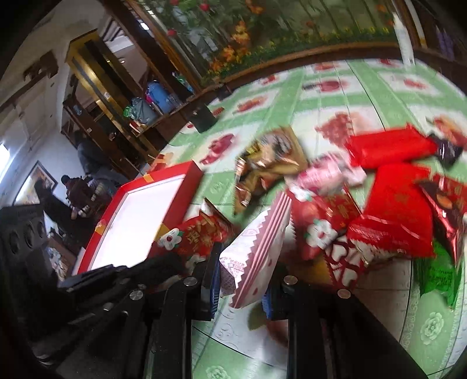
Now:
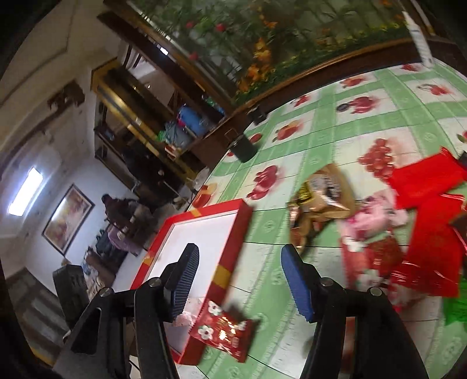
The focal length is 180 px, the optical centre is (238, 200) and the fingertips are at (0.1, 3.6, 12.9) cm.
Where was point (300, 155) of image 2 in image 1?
[257, 124]
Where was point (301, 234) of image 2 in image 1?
[247, 189]
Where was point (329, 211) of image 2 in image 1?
[277, 166]
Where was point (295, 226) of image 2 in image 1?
[241, 180]
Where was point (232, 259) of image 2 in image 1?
[177, 221]
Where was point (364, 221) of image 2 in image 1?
[315, 176]
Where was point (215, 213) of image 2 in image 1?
[166, 178]
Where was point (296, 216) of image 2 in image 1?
[243, 171]
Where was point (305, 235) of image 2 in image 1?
[251, 191]
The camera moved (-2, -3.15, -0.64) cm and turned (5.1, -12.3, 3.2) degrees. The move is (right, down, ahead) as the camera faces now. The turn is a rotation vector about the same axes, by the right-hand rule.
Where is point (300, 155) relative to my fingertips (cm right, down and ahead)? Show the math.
Match in image 1: (257, 124)
Lens distortion: too large to triangulate
Estimated depth ≈ 31.1 cm
Right of the camera ≈ 11.4 cm
Down from the camera ≈ -8.3 cm
Offset = (right, down, depth) − fingertips = (11.4, -8.3, 31.1) − (0.1, 3.6, 12.9) = (11.3, -11.9, 18.2) cm
Would closing now pinch that exact spot? no
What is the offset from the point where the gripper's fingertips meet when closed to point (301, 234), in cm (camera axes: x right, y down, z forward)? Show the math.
Match in image 1: (247, 189)
Lens distortion: small
Corrected for the turn = (247, 189) rotated by (-5.1, 12.3, -3.2) degrees = (287, 203)
Shift in y = 203 − 234 = -31 px
Pixels from centre = 203 − 200 = 3 px
Depth = (focal length × move down − pixels from centre × move ahead) ÷ shift = (180 × (-3.15) − 3 × (-0.64)) ÷ (-31) = (-567 − (-1.92)) ÷ (-31) = -565.08 ÷ (-31) = 18.2 cm
Right of the camera ≈ 6.8 cm
Down from the camera ≈ 3.6 cm
Offset = (right, down, depth) − fingertips = (6.8, 3.6, 18.2) − (0.1, 3.6, 12.9) = (6.7, 0.0, 5.3) cm
Would closing now pinch that exact spot? no
